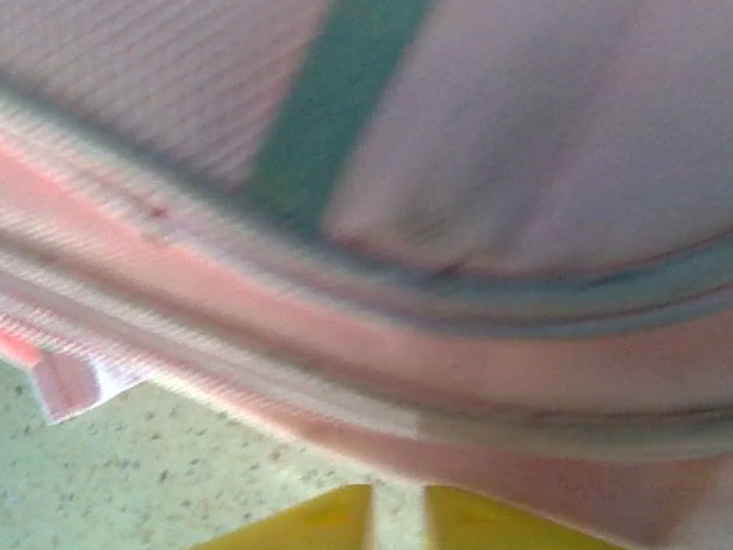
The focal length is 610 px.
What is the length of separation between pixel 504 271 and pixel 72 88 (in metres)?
0.06

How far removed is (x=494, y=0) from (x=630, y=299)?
3.8 cm

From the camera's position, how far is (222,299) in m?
0.09

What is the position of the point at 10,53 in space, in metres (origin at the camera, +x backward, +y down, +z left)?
(-0.074, -0.026, 0.042)

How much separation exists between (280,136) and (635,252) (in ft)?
0.14

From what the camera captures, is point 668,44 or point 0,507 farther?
point 0,507

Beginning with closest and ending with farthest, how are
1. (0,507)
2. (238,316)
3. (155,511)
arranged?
(238,316)
(155,511)
(0,507)

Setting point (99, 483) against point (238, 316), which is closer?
point (238, 316)

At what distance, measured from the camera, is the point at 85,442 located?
0.748ft

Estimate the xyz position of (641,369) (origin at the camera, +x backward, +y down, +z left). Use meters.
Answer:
(-0.079, 0.013, -0.036)

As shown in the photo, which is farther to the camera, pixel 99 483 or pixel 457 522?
pixel 99 483

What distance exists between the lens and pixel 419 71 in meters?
0.07

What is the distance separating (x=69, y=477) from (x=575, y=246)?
0.23 m

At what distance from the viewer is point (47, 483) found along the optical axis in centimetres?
23.6

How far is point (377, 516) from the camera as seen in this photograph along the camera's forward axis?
18.4 centimetres

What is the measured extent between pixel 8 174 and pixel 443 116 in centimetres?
6.0

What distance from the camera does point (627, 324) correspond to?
7.3 cm

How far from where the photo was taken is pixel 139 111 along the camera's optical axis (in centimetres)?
7.3

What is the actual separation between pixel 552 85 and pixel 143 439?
196 millimetres

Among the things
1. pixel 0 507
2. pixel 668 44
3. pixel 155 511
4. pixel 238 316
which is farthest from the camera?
pixel 0 507

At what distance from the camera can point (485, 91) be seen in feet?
0.23

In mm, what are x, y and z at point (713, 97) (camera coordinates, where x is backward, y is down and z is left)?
(-67, -20, -39)

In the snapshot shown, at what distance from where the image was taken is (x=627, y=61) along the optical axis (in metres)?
0.07
